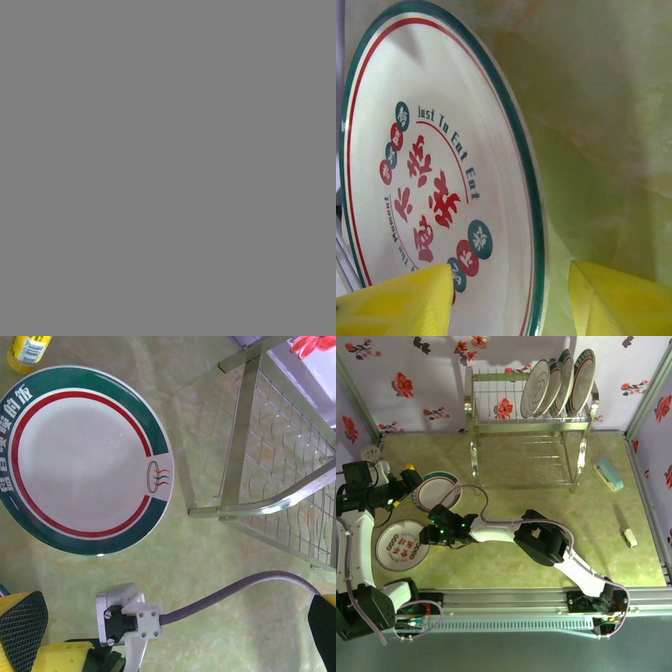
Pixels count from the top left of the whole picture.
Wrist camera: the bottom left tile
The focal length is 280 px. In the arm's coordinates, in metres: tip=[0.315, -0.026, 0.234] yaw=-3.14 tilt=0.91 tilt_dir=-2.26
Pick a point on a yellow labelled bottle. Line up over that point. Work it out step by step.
Yellow labelled bottle: pixel (27, 350)
Spot straight below the gripper: (34, 558)
Gap right in the image ≈ -0.031 m
Gap up in the image ≈ 0.180 m
Image right, in the arm's axes = (cos(yaw), sin(yaw)) = (cos(-3.14), sin(-3.14)) = (-1.000, -0.002)
Image up, in the arm's axes = (-sin(yaw), cos(yaw)) = (0.002, -1.000)
Move = gap right × image right + gap up × image up = -0.031 × (-1.000, -0.002) + 0.180 × (0.002, -1.000) = (0.031, -0.180) m
Target = tip + move = (0.315, -0.026) + (0.031, -0.180) = (0.346, -0.206) m
Length of the move = √(0.031² + (-0.180)²) = 0.183 m
Lined up already (within 0.02 m)? 0.183 ≥ 0.02, so no
